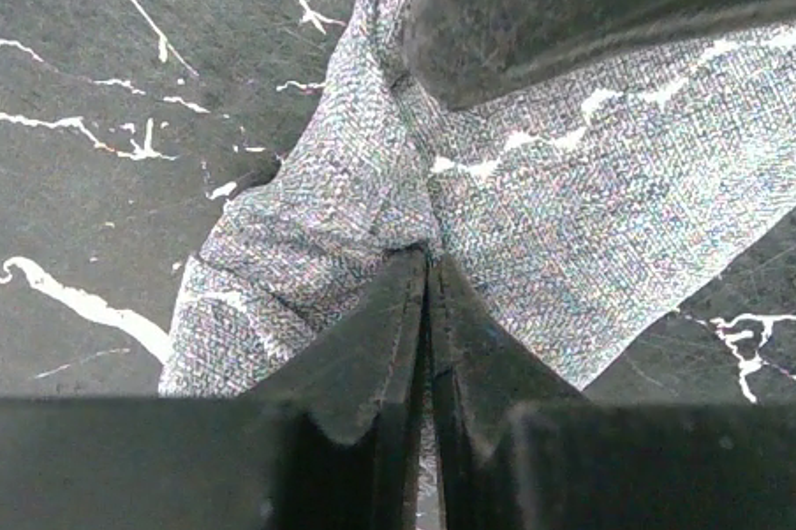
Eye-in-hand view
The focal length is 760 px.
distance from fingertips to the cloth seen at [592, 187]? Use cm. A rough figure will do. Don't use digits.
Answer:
four centimetres
